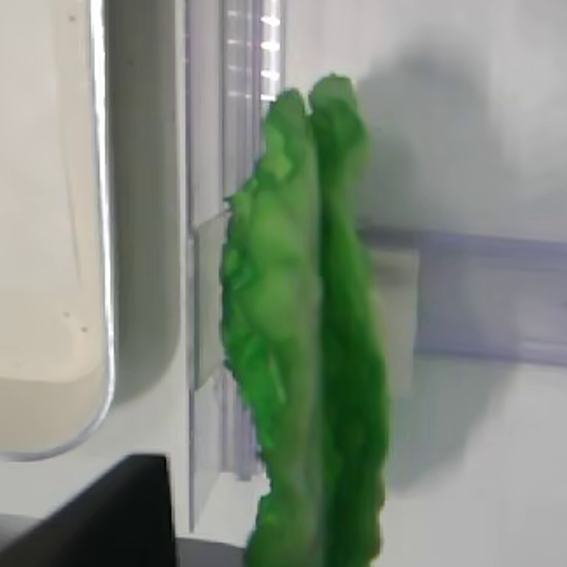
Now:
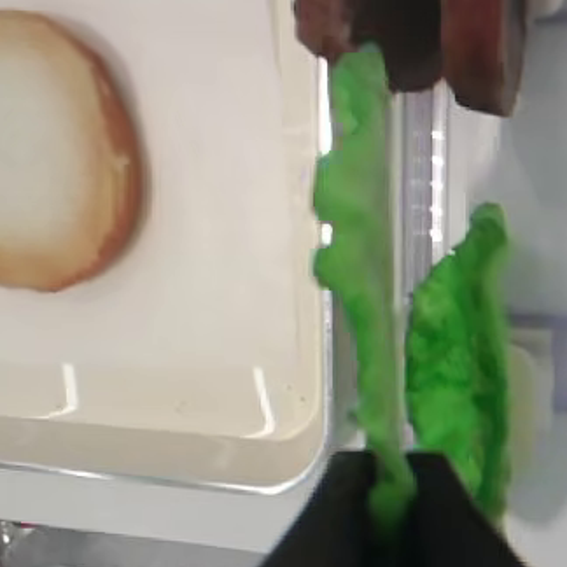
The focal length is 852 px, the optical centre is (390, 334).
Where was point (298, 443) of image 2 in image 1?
[75, 388]
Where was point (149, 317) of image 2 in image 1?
out of view
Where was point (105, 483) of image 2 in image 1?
out of view
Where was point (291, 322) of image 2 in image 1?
[62, 226]
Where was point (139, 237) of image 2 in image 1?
out of view
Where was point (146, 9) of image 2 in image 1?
out of view
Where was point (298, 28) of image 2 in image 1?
out of view
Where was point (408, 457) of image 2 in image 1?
on the gripper
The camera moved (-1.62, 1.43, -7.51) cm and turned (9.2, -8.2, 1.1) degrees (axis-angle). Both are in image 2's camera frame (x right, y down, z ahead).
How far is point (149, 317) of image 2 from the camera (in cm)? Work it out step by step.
Same point in image 1: out of view, so can't triangulate
Depth ≈ 31.9 cm
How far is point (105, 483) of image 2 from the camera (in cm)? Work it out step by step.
Same point in image 1: out of view, so can't triangulate
Depth ≈ 34.3 cm
